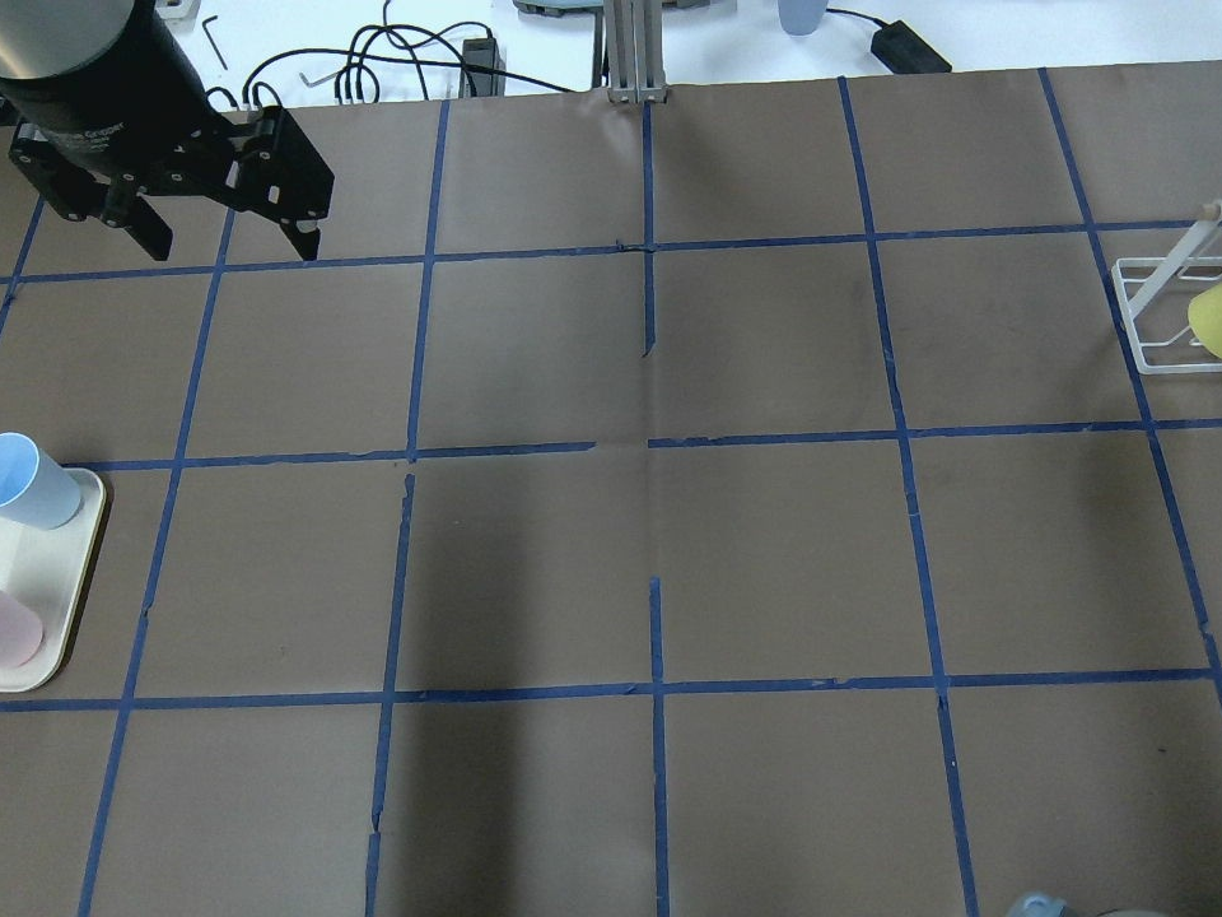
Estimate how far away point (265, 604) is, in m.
0.835
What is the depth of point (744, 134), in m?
1.040
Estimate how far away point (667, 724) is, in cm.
77.1
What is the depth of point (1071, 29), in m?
1.183
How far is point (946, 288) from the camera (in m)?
0.941
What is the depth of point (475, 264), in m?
0.986
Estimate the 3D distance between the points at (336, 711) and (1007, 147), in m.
0.924
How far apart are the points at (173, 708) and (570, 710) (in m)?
0.360
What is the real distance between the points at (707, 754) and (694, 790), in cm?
3.1
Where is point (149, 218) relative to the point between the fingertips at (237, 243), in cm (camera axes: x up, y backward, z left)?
1.1, 1.7, 4.4
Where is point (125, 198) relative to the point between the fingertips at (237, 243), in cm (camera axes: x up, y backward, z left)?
0.7, 6.9, 2.8
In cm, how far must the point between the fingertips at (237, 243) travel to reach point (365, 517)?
38.2
